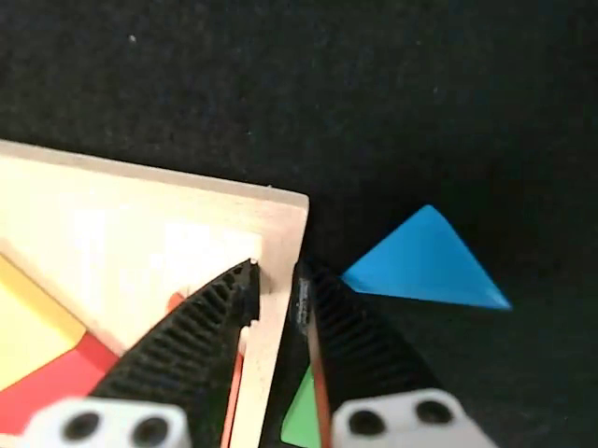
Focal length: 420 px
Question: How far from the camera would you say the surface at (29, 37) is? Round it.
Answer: about 9 cm

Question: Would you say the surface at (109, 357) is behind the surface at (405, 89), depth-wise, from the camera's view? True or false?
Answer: true

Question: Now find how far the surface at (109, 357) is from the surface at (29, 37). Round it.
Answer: about 9 cm

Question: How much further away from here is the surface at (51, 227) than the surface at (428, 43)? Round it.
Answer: about 2 cm

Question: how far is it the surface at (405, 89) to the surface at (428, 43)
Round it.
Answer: about 1 cm

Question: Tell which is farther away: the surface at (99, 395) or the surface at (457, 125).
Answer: the surface at (457, 125)

